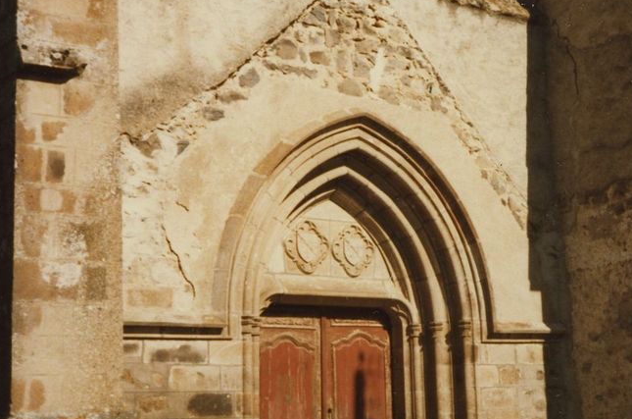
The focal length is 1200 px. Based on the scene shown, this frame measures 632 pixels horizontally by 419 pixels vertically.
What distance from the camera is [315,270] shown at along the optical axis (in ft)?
32.5

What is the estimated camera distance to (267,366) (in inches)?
378

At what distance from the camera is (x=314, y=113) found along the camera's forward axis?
9720 mm

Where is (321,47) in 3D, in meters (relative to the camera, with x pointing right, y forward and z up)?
(0.05, 9.91, 1.33)

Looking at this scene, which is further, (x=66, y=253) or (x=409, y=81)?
(x=409, y=81)

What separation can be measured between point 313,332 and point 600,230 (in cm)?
273

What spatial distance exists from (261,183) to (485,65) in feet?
8.93

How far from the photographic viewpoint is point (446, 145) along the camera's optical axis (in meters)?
10.4

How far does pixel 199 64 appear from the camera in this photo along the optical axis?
9.24 metres

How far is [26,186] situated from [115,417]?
1434 millimetres

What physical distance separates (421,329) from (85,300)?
3872mm

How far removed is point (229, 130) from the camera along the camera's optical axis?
30.4 ft

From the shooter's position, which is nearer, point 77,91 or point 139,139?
point 77,91

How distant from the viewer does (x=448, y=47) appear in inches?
420

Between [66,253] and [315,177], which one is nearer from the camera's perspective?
[66,253]

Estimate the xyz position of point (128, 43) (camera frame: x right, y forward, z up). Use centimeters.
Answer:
(-137, 892, 122)

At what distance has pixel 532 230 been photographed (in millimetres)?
10752

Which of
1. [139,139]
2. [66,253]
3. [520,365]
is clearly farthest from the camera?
[520,365]

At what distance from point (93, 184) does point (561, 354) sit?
16.6 feet

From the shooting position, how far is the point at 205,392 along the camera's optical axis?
877 cm

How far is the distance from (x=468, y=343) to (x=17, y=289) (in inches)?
173

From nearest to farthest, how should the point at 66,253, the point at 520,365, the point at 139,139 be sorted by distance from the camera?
the point at 66,253 < the point at 139,139 < the point at 520,365

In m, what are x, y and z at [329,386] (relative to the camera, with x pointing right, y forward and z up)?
(0.11, 9.92, -1.45)
